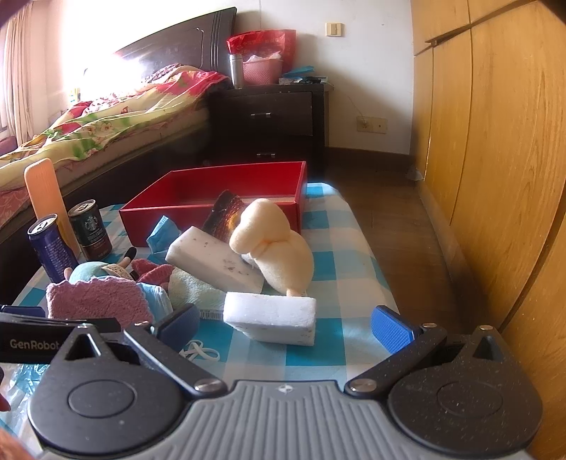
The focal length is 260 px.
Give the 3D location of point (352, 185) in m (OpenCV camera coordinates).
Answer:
(0.316, -0.286, 1.208)

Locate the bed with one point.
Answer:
(106, 116)

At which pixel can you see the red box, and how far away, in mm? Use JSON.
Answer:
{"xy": [142, 226], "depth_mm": 364}

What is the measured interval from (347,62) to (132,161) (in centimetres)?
116.5

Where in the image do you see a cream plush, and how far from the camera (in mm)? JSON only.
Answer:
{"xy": [279, 247], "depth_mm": 243}

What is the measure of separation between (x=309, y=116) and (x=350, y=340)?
996 mm

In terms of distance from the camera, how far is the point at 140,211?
1.139 ft

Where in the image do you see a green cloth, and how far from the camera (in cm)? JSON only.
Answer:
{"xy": [191, 288], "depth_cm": 25.5}

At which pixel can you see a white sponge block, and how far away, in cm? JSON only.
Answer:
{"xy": [272, 318], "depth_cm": 15.6}

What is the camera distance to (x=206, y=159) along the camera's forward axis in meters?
1.19

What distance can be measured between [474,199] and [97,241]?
0.76m

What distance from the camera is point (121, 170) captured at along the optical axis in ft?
2.31

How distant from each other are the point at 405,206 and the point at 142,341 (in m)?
1.12

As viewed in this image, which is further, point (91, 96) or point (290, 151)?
point (91, 96)

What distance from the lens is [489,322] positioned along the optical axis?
36.9 cm

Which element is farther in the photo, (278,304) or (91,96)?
(91,96)

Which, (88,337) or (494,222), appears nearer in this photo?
(88,337)

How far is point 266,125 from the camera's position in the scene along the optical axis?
1.08 meters

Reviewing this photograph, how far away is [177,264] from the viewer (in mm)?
238

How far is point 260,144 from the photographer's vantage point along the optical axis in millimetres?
1143

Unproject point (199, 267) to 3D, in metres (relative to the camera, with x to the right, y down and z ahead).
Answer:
(-0.081, 0.020, 0.238)

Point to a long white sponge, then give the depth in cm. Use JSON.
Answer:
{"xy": [212, 258], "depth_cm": 25.0}

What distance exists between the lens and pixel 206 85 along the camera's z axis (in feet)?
3.33
